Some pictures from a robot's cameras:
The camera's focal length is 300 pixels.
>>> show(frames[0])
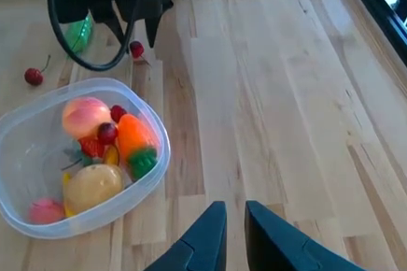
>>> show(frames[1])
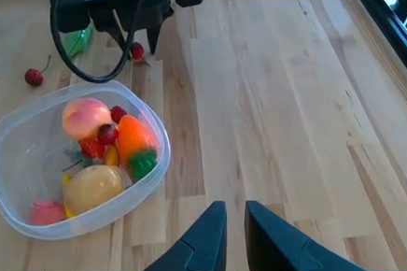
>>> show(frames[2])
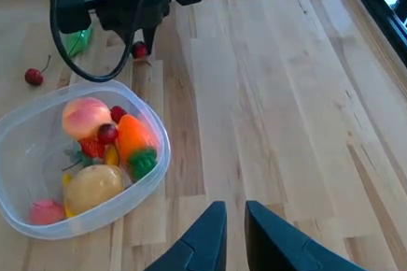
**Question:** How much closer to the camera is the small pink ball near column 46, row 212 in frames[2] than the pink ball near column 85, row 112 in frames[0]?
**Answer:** 2 in

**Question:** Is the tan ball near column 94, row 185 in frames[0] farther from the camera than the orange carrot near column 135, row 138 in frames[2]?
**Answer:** no

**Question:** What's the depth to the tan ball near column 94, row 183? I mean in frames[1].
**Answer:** 11 in

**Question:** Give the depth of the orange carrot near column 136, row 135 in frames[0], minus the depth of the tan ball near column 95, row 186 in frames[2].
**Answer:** 2 in

